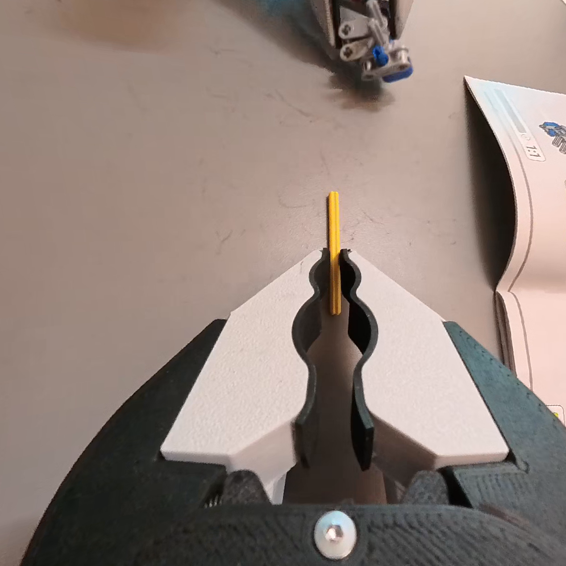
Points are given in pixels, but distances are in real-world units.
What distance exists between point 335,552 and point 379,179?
151mm

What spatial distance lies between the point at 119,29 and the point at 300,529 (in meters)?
0.211

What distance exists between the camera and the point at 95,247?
0.490 feet

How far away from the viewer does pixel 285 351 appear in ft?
0.281

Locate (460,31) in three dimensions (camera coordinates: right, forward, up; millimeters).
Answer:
(105, 199, 148)

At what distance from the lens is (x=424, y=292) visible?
6.05 inches

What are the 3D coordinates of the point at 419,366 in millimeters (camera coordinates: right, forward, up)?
(31, 77, -19)

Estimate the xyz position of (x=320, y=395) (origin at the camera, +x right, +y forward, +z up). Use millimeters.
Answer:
(15, 139, -44)

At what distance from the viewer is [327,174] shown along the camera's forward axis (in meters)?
0.166

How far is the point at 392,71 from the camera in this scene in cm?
16.3

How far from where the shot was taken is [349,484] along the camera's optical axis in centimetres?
13.1

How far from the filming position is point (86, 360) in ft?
0.453

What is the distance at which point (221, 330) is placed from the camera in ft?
0.310

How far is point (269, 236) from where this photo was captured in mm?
156
